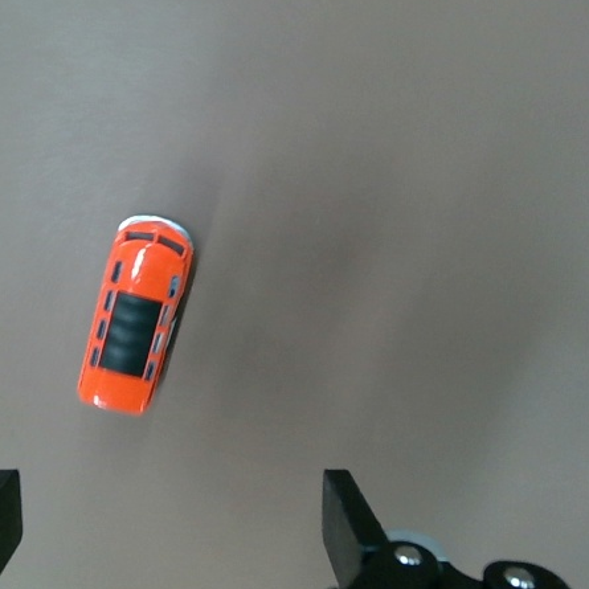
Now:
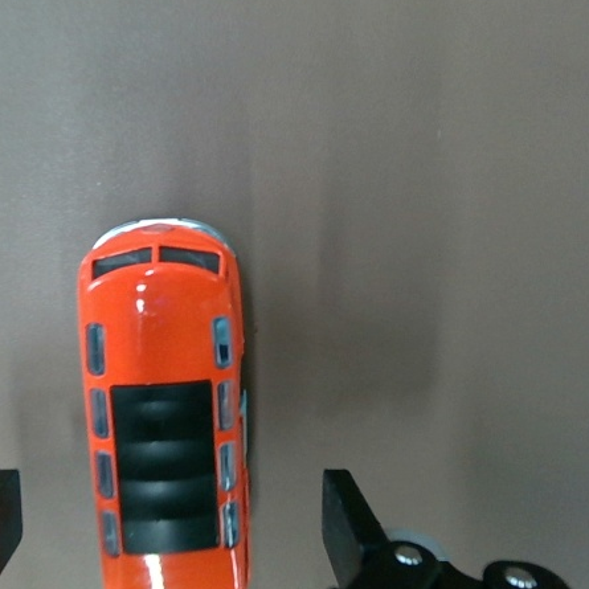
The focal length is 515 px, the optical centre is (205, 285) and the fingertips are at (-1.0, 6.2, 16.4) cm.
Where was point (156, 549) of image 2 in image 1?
[113, 368]
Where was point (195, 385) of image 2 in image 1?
[155, 302]
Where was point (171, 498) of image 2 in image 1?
[128, 348]
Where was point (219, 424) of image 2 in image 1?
[160, 322]
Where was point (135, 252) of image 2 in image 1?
[147, 233]
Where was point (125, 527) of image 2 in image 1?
[103, 354]
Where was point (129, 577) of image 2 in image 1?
[97, 378]
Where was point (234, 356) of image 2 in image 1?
[176, 295]
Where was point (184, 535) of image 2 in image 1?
[128, 366]
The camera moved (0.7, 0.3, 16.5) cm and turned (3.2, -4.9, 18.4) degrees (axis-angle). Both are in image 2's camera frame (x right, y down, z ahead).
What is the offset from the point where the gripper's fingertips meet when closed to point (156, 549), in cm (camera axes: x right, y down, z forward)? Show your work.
In image 1: (113, 368)
Lens distortion: small
Without the rotation = (113, 368) rotated by (-3.2, 4.9, -18.4) degrees = (192, 414)
Parallax in y = 414 - 549 = -135 px
Pixels from centre = 414 - 285 = 129 px
Depth = (focal length * move down - pixels from centre * move ahead) / parallax = (515 * 0.3 - 129 * 16.5) / (-135) = (154.5 - 2128.5) / (-135) = -1974 / (-135) = 14.6 cm
Right of the camera = (x - centre x) * depth / focal length = (156 - 205) * 14.6 / 515 = -1.4 cm
Down from the camera = (y - centre y) * depth / focal length = (549 - 285) * 14.6 / 515 = 7.5 cm
From the fingertips = (right, down, depth) - fingertips = (-1.4, 7.5, 14.6) - (-1.0, 6.2, 16.4) = (-0.4, 1.3, -1.8) cm
Between the fingers? maybe
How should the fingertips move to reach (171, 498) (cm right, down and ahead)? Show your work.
In image 1: (128, 348)
Lens distortion: small
Without the rotation = (128, 348) rotated by (-3.2, 4.9, -18.4) degrees = (200, 391)
Parallax in y = 391 - 498 = -107 px
Pixels from centre = 391 - 285 = 106 px
Depth = (focal length * move down - pixels from centre * move ahead) / parallax = (515 * 0.3 - 106 * 16.5) / (-107) = (154.5 - 1749) / (-107) = -1594.5 / (-107) = 14.9 cm
Right of the camera = (x - centre x) * depth / focal length = (171 - 205) * 14.9 / 515 = -1.0 cm
Down from the camera = (y - centre y) * depth / focal length = (498 - 285) * 14.9 / 515 = 6.2 cm
From the fingertips = (right, down, depth) - fingertips = (-1.0, 6.2, 14.9) - (-1.0, 6.2, 16.4) = (0.0, 0.0, -1.5) cm
Between the fingers? yes
